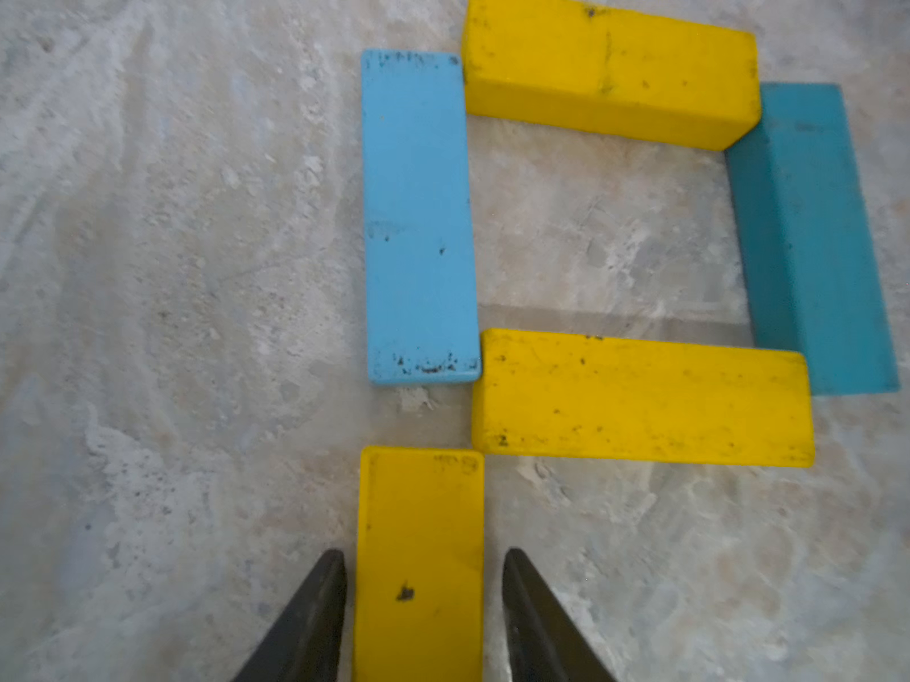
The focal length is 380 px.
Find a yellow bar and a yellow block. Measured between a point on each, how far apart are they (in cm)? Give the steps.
Yellow bar: at (419, 517), depth: about 9.1 cm
Yellow block: at (571, 396), depth: about 9.8 cm
Offset in the image plane: about 4.7 cm
Depth offset = 9.8 - 9.1 = 0.7 cm
Straight-line distance = sqrt(offset in the image plane^2 + depth offset^2) = sqrt(4.7^2 + 0.7^2) = 4.8 cm
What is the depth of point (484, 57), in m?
0.108
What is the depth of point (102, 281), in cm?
10.4
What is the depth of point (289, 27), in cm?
12.0
